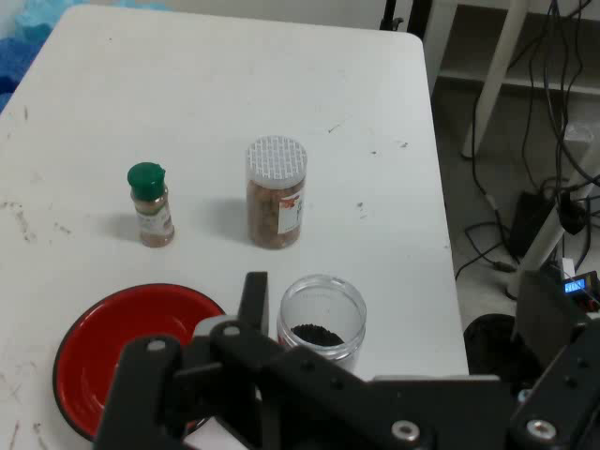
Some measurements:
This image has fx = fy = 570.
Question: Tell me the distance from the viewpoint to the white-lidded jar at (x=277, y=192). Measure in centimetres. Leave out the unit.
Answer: 57.9

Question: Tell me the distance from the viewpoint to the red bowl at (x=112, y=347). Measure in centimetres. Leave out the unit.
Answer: 53.5

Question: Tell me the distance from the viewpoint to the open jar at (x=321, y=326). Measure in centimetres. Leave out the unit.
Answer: 40.6

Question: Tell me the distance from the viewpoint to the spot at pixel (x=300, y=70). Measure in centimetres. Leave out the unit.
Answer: 87.1

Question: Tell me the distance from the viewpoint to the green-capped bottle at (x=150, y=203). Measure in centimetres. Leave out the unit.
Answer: 58.9

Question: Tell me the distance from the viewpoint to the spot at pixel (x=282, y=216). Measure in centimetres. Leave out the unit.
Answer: 60.5

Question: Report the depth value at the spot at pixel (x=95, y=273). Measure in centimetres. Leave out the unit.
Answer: 61.8

